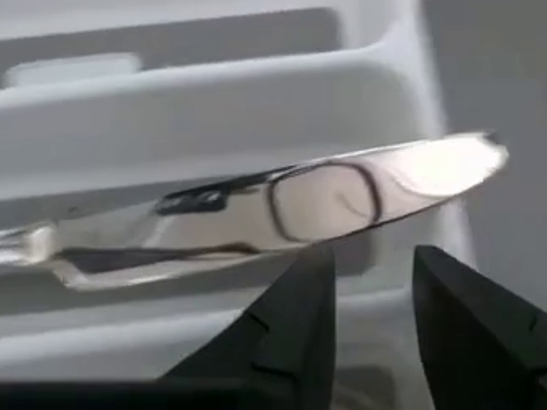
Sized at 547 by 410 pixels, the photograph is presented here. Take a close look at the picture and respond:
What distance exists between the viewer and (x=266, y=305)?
7.8cm

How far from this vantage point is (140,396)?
3.6cm

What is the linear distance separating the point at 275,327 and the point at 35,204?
0.379ft

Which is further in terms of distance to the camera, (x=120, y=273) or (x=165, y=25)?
(x=165, y=25)

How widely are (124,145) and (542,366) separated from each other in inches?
4.96

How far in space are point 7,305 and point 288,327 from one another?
0.12m

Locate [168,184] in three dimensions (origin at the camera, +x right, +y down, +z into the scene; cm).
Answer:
(-3.0, -0.6, 16.1)

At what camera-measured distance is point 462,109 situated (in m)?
0.17

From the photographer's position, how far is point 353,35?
178 mm

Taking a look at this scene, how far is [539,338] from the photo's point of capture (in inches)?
2.58

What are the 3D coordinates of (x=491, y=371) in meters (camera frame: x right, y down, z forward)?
(0.029, 0.022, 0.068)

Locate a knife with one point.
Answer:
(229, 215)

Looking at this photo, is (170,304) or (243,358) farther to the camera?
(170,304)

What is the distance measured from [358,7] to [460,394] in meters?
0.14

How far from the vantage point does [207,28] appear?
0.18 meters

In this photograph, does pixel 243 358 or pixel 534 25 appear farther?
pixel 534 25

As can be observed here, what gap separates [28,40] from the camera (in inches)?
7.33

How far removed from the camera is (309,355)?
70mm
